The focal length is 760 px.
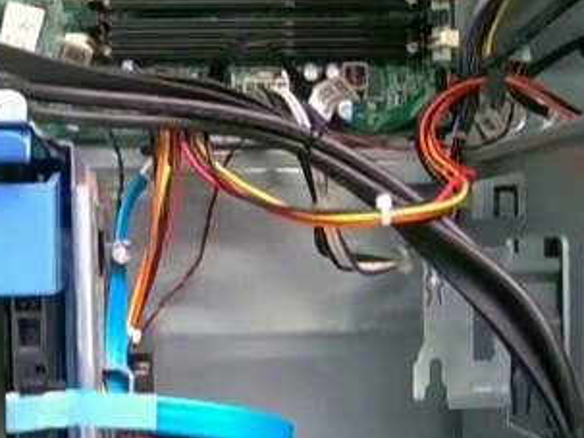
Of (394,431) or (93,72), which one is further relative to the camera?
(394,431)

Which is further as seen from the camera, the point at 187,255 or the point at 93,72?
the point at 187,255

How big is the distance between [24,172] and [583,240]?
0.168m

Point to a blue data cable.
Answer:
[153,415]

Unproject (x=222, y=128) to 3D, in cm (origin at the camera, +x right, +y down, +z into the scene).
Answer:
(-2.4, -3.1, 26.1)

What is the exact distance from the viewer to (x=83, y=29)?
31.0 centimetres

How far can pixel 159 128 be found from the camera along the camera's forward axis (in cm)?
25.4

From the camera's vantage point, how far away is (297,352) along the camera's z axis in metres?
0.343

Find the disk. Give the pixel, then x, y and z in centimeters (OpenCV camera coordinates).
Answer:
(27, 355), at (-6.4, 3.3, 17.7)

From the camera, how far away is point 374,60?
336 mm

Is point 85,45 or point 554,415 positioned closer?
point 554,415

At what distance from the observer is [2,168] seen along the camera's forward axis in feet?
0.579

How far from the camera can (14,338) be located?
0.580ft

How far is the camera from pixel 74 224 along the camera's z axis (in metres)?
0.187

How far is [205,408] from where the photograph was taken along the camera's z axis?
17.1 centimetres

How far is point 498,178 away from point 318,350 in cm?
10.7

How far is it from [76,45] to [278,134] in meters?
0.093

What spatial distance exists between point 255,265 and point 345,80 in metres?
0.089

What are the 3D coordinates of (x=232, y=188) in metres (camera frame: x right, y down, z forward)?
(-0.020, -0.010, 0.257)
